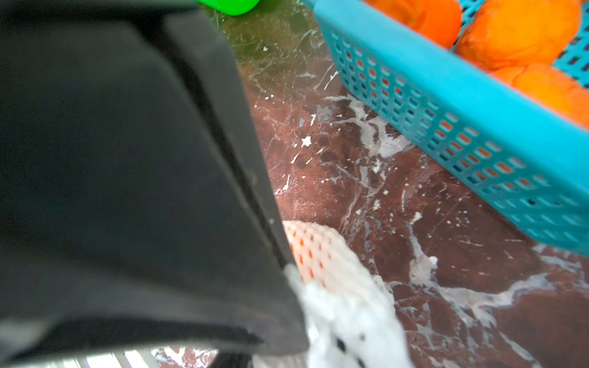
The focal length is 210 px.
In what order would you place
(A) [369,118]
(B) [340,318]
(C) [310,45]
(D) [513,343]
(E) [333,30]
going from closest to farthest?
(B) [340,318] → (E) [333,30] → (D) [513,343] → (A) [369,118] → (C) [310,45]

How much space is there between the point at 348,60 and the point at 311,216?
0.11m

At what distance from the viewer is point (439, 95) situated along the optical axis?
0.07m

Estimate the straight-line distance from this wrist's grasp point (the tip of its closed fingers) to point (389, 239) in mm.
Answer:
100

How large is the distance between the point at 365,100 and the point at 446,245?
0.402 feet

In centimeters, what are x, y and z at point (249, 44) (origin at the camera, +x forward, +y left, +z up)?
(25.0, 4.6, 15.9)

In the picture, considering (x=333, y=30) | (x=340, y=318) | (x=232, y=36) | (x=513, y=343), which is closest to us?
(x=340, y=318)

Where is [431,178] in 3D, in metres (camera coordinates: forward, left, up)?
(0.163, -0.113, 0.005)

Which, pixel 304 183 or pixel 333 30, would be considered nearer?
pixel 333 30

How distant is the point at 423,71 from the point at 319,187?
0.377 ft

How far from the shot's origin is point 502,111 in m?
0.07

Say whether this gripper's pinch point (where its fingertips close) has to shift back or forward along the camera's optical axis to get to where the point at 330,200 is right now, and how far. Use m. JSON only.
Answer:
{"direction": "forward", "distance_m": 0.081}

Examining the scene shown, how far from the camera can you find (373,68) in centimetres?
12.8

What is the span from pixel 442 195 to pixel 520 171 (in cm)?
6.7

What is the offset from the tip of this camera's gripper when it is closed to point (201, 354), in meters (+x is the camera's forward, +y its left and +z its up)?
(0.070, 0.069, -0.075)

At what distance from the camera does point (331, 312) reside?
0.06 meters

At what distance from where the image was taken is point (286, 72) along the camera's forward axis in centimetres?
22.5

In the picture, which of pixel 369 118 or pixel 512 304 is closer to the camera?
pixel 512 304

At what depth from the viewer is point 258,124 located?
0.705ft

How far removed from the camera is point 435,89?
7.4cm

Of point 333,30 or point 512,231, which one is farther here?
point 512,231

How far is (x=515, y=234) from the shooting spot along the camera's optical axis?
141mm

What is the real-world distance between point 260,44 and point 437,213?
24.6cm

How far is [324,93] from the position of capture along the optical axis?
0.21m

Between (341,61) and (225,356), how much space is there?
0.18 meters

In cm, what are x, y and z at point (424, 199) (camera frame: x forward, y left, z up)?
(16.0, -10.6, -1.0)

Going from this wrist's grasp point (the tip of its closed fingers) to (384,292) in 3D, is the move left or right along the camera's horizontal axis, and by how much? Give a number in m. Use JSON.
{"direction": "right", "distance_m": 0.069}
